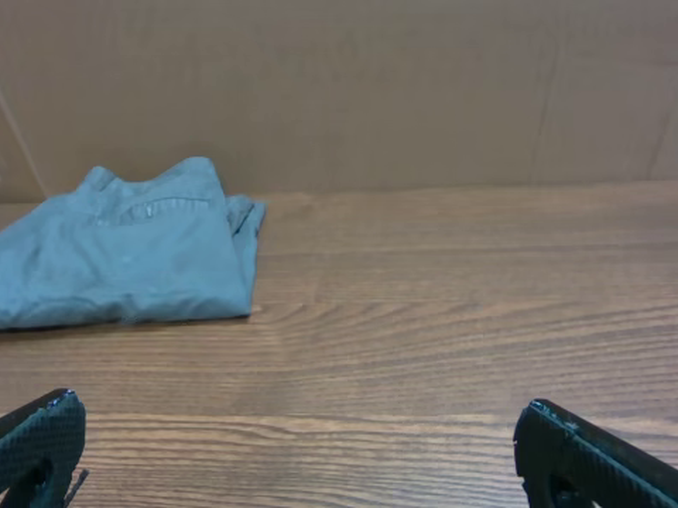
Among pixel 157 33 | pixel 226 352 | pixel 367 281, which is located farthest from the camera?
pixel 157 33

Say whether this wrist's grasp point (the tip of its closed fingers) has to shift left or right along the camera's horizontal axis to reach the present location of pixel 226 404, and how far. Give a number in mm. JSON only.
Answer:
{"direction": "left", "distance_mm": 68}

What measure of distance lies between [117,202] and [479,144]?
440 millimetres

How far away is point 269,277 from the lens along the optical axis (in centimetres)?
44.0

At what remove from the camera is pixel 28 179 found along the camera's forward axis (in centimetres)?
60.8

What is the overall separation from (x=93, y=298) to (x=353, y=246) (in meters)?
0.25

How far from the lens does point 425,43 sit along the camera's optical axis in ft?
1.68

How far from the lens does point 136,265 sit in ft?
1.33

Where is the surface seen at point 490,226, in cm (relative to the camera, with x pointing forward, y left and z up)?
(51.3, -16.4, 3.0)

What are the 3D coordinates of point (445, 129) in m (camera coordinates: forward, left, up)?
(0.565, -0.127, 0.151)

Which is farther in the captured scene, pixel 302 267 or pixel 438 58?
pixel 438 58

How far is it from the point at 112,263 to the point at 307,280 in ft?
0.60

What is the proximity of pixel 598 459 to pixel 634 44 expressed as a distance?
1.922 ft

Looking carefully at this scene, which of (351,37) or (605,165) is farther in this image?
(605,165)

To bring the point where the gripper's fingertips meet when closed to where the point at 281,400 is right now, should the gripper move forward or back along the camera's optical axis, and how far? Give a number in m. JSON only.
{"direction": "forward", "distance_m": 0.216}

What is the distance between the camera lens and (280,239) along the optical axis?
1.654 feet

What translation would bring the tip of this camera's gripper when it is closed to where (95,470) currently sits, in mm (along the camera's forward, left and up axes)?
(170, 139, -98)

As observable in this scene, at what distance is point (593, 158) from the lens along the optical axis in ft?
1.93

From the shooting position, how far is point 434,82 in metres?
0.54

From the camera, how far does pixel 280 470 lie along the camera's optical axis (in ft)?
0.87

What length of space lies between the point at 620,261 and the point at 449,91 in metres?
0.26

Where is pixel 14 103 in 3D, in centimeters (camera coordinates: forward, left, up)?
(54.7, 41.1, 19.1)

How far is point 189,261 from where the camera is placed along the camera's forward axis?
16.16 inches

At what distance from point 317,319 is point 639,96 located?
1.515ft

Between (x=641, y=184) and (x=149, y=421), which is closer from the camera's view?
(x=149, y=421)

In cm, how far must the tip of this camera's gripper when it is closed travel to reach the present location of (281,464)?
19.8

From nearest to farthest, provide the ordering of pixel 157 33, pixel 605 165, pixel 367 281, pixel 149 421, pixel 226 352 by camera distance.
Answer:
pixel 149 421 < pixel 226 352 < pixel 367 281 < pixel 157 33 < pixel 605 165
